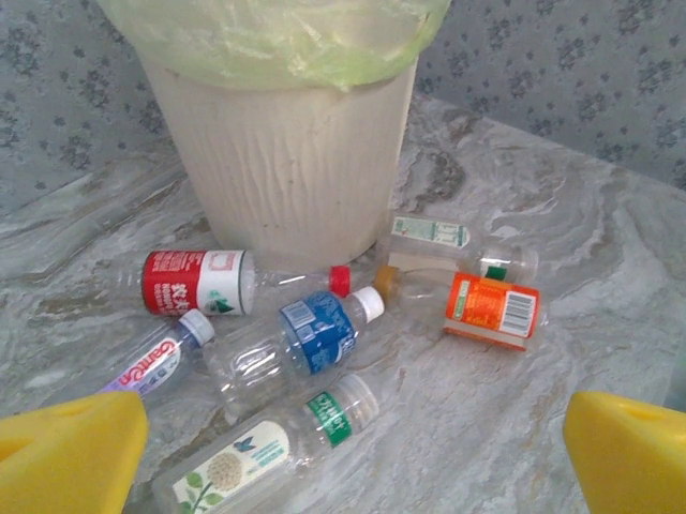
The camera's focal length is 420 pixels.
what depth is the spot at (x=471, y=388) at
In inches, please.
14.8 inches
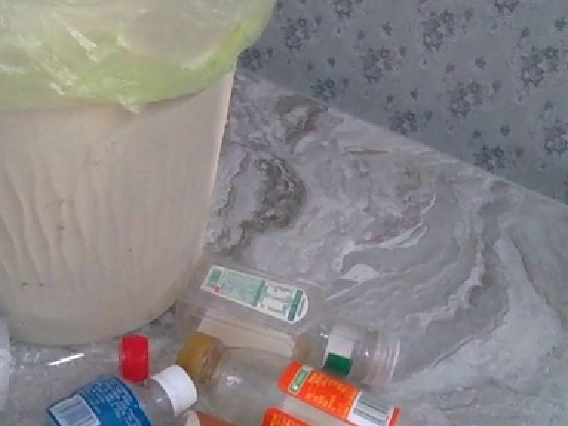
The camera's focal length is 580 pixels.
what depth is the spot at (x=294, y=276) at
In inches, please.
20.2 inches
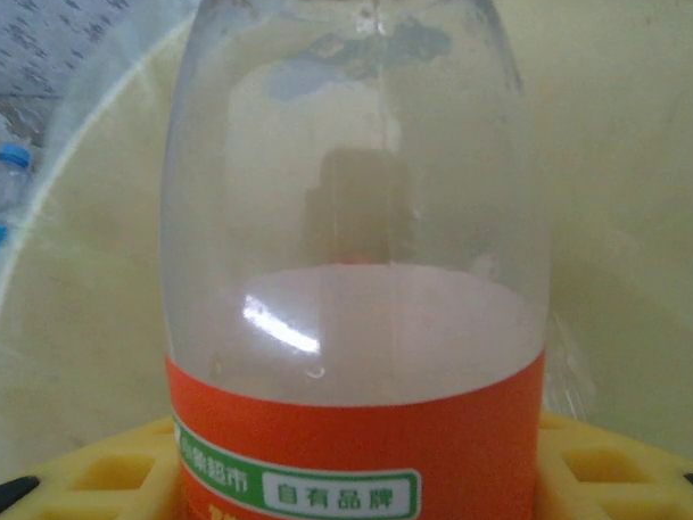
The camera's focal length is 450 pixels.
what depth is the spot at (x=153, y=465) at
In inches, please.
2.7 inches
